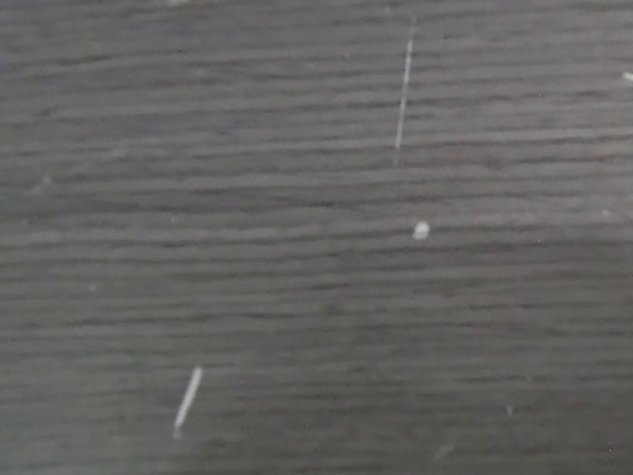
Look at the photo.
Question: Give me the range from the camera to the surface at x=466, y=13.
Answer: 8.8 cm

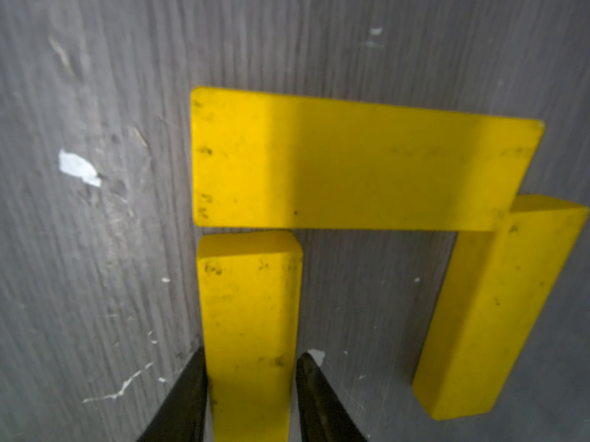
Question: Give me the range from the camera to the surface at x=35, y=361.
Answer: 7.3 cm

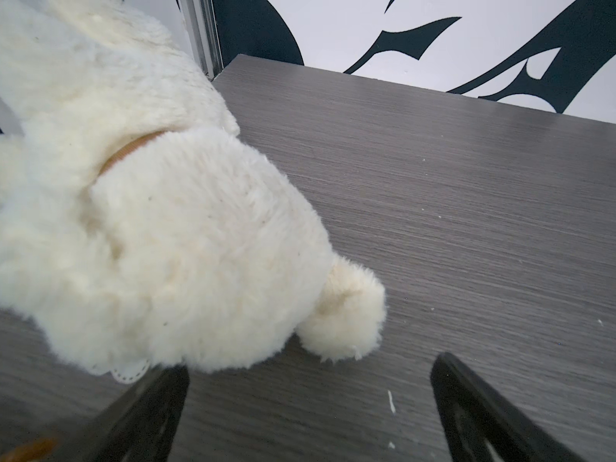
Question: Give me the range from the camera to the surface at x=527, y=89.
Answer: 36.7 cm

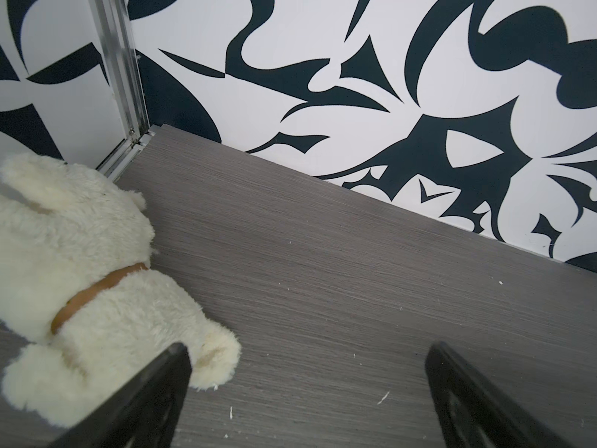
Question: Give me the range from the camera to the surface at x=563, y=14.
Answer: 30.4 cm

